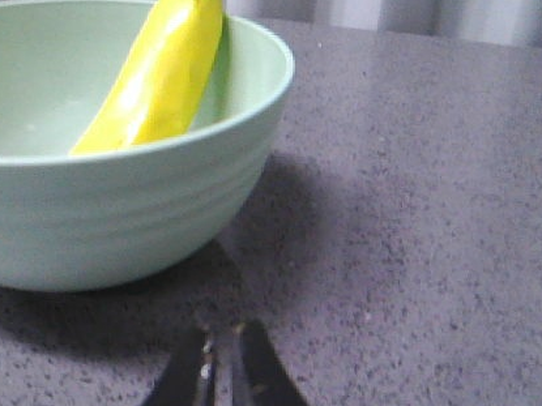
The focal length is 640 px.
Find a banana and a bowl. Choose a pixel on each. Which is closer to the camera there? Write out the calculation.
Banana: pixel (159, 64), depth: about 30.9 cm
Bowl: pixel (55, 208), depth: about 20.7 cm
Compare the depths: 20.7 < 30.9
Answer: bowl
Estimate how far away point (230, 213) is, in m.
0.27
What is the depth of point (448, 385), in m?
0.24
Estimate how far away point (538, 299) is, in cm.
28.7
